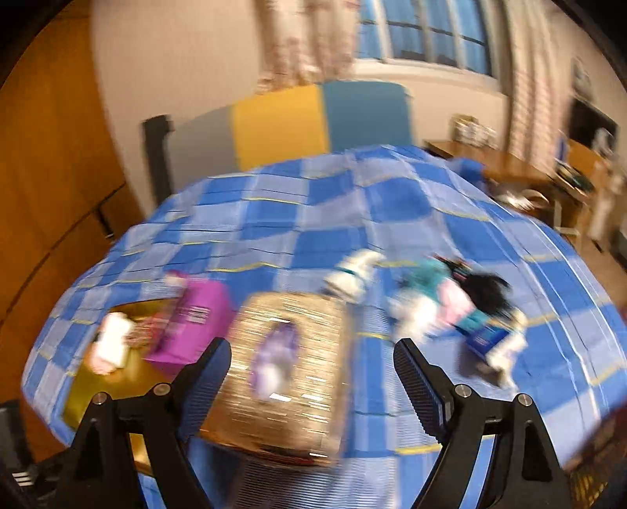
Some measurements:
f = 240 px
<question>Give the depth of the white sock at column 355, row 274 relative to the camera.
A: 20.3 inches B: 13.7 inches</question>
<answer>B</answer>
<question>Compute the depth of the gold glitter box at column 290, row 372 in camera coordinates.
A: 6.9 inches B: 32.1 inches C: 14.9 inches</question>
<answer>A</answer>
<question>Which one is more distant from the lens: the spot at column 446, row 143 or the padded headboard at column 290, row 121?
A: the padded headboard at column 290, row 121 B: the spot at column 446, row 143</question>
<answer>B</answer>
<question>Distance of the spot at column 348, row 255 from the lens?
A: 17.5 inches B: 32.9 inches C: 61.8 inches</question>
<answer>A</answer>
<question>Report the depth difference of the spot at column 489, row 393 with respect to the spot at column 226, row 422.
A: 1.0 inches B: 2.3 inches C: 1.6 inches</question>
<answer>B</answer>
